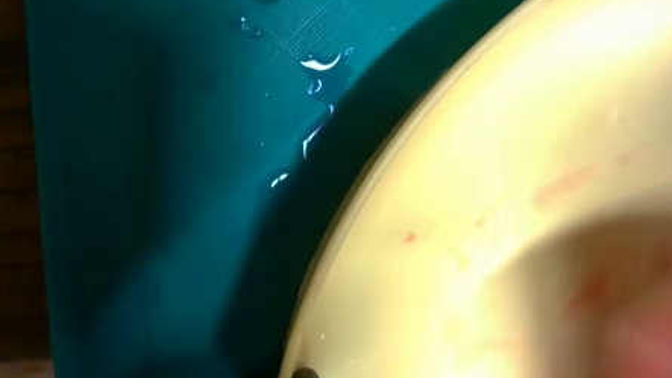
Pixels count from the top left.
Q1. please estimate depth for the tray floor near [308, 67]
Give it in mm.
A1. about 83 mm

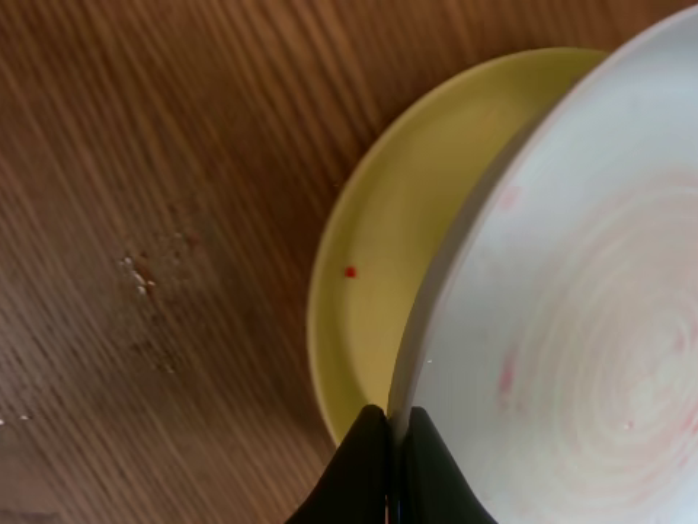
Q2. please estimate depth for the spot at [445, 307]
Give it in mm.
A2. about 96 mm

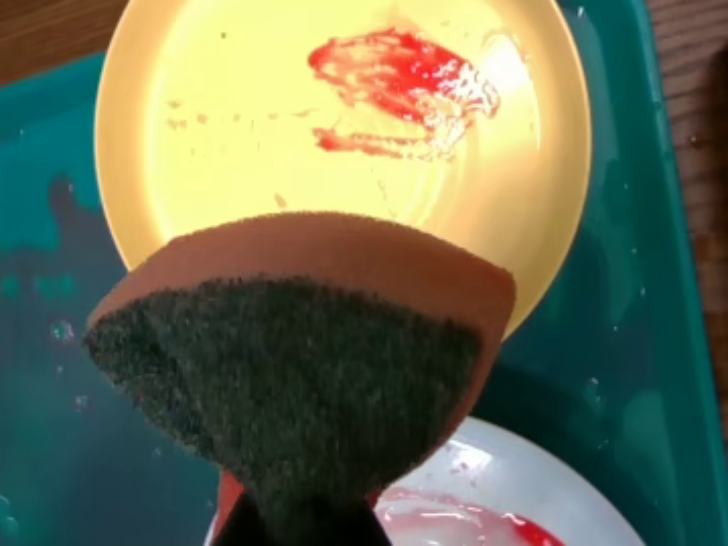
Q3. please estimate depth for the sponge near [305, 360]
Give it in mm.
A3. about 82 mm

